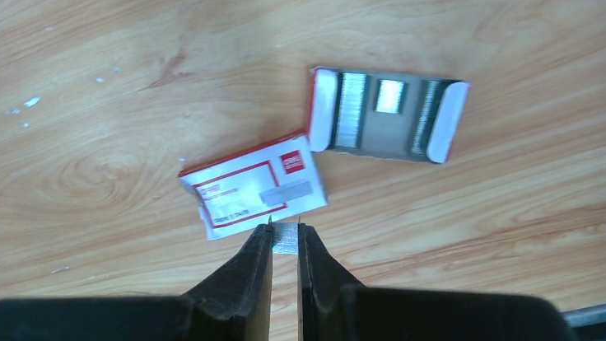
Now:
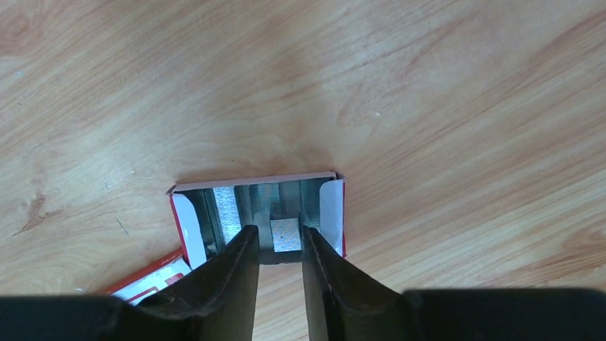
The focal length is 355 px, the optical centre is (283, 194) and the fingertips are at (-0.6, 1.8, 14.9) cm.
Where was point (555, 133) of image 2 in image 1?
out of view
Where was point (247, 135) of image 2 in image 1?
[392, 32]
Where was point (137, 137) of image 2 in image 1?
[295, 12]
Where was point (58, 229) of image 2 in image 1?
[185, 92]
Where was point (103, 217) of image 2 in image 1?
[233, 87]
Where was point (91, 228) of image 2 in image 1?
[218, 96]
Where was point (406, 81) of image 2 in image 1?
[541, 9]
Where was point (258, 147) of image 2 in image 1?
[399, 45]
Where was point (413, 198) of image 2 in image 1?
[512, 122]
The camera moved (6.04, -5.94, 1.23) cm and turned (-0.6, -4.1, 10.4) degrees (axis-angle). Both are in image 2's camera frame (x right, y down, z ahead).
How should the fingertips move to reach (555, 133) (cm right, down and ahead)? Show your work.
Same point in image 1: out of view, so can't triangulate
Depth ≈ 13.7 cm
Right of the camera = (x - centre x) · depth / focal length = (555 - 283) · 13.7 / 355 = 10.5 cm
Down from the camera = (y - centre y) · depth / focal length = (133 - 194) · 13.7 / 355 = -2.4 cm
From the fingertips = (right, down, depth) - fingertips = (10.5, -2.4, 13.7) - (-0.6, 1.8, 14.9) = (11.1, -4.2, -1.2) cm
Between the fingers? no
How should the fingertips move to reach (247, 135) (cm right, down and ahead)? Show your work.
Same point in image 1: (392, 32)
Lens distortion: small
With the camera's turn undone = (392, 32) rotated by (0.6, 4.1, -10.4) degrees = (388, 4)
Shift in x = 388 - 247 = 141 px
Pixels from centre = 388 - 283 = 105 px
Depth = (focal length · move right - pixels from centre · move ahead) / shift = (355 · 6.04 - 105 · 1.23) / 141 = (2144.2 - 129.15) / 141 = 2015.05 / 141 = 14.3 cm
Right of the camera = (x - centre x) · depth / focal length = (247 - 283) · 14.3 / 355 = -1.5 cm
Down from the camera = (y - centre y) · depth / focal length = (135 - 194) · 14.3 / 355 = -2.4 cm
From the fingertips = (right, down, depth) - fingertips = (-1.5, -2.4, 14.3) - (-0.6, 1.8, 14.9) = (-0.9, -4.2, -0.6) cm
Between the fingers? no
